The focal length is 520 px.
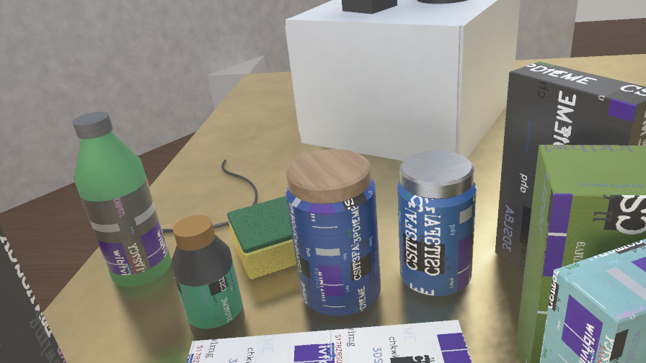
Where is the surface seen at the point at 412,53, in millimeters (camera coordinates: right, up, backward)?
(103, 147, -600)

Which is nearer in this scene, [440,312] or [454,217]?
[454,217]

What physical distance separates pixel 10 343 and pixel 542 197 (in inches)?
10.92

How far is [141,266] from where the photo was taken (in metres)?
0.50

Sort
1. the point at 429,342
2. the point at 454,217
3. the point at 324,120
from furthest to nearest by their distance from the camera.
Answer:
the point at 324,120, the point at 454,217, the point at 429,342

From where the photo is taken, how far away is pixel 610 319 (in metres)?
0.21

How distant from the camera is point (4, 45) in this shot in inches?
91.26

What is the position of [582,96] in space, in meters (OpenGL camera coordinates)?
(0.180, 0.059, -0.363)

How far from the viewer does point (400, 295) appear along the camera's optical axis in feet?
1.51

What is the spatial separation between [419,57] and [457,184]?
24.7 centimetres

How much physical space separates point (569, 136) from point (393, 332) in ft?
0.64

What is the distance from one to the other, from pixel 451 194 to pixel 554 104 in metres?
0.10

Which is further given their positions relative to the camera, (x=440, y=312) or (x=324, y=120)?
(x=324, y=120)

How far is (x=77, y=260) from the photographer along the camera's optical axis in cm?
210.2

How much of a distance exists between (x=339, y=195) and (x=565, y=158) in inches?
6.03

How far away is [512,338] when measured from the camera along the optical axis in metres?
0.41

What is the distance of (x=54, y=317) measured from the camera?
480 millimetres

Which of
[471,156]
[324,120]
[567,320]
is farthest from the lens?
[324,120]

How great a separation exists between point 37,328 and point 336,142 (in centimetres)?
52.9

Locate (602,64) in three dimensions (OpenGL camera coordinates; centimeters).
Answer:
(49.0, 20.5, -91.7)

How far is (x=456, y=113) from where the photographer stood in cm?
60.7

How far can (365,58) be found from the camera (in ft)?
2.08
